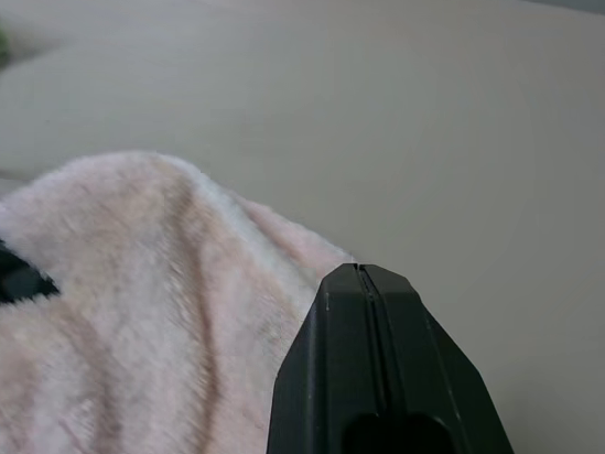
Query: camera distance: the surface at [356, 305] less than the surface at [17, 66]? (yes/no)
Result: Yes
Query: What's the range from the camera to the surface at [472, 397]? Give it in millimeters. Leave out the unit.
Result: 61
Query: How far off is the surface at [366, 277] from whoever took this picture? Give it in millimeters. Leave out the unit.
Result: 83
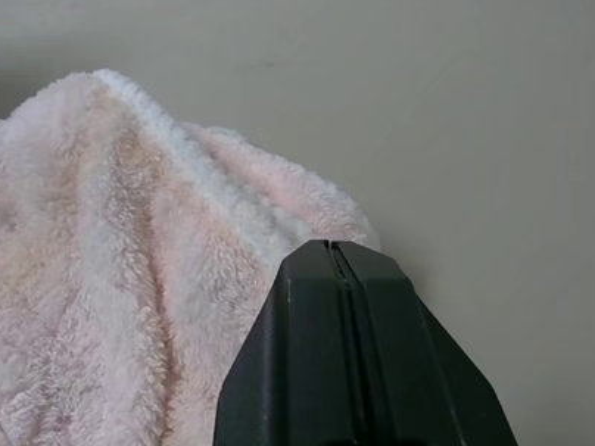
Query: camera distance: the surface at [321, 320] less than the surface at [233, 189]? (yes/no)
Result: Yes
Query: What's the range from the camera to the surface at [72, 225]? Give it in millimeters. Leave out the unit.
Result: 161
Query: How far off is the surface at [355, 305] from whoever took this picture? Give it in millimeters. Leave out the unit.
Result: 72
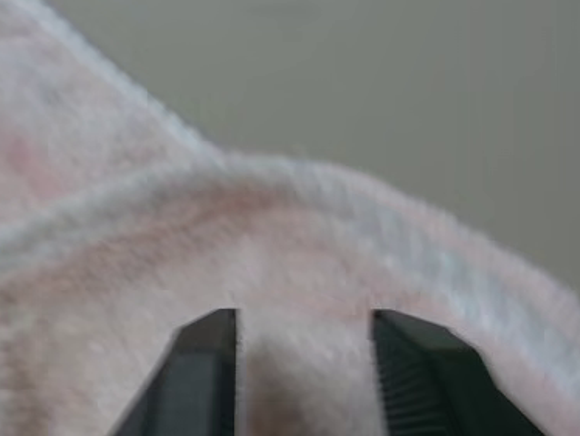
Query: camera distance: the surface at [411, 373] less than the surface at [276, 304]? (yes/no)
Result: Yes
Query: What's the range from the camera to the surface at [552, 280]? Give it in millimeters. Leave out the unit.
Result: 164
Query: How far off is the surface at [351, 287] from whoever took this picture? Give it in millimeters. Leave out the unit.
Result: 146
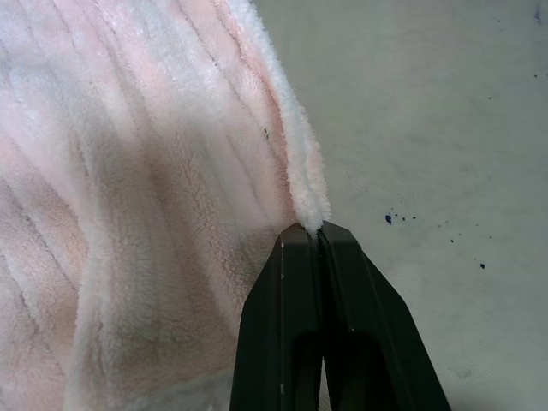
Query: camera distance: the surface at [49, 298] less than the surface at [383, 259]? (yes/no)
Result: Yes
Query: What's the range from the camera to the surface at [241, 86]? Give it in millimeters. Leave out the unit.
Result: 107
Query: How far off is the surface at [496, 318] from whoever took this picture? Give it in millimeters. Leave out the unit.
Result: 106
